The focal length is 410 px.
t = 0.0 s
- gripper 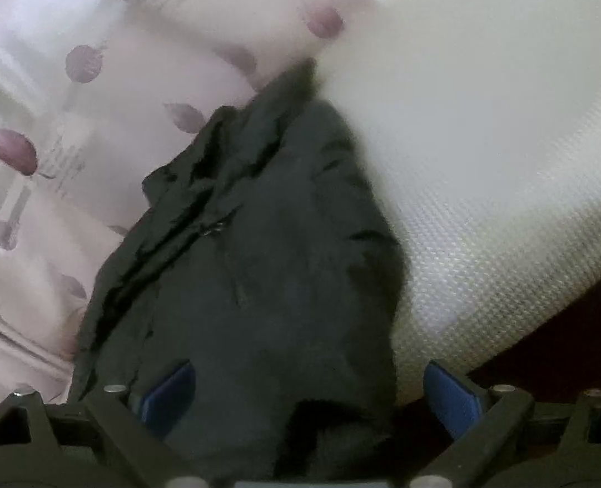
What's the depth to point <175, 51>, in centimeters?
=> 64.1
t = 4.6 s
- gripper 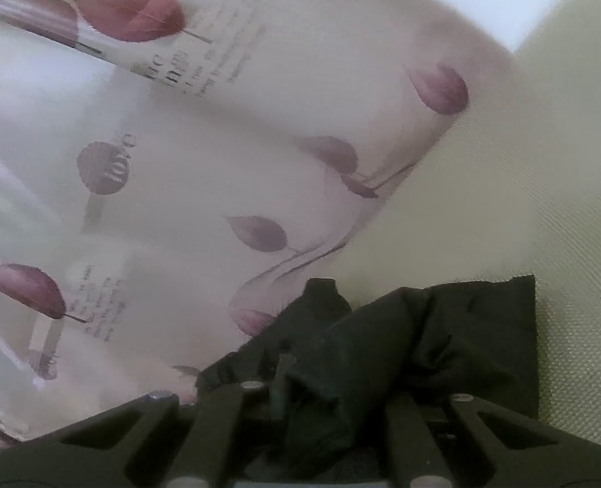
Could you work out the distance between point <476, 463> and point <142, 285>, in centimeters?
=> 55.7
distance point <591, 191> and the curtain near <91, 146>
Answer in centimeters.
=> 52.8
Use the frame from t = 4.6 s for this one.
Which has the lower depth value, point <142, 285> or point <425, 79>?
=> point <425, 79>
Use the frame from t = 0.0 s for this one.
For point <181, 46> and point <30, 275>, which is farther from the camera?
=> point <30, 275>
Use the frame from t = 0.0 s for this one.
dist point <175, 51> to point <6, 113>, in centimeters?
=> 34.6
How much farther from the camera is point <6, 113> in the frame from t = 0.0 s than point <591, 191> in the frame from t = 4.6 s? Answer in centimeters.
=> 38.1
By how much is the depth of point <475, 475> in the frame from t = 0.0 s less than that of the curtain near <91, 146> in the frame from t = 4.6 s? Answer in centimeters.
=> 41.4
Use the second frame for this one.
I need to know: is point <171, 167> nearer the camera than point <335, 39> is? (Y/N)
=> N
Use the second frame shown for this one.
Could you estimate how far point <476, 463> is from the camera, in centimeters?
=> 6.1
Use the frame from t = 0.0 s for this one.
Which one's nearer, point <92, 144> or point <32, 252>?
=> point <92, 144>
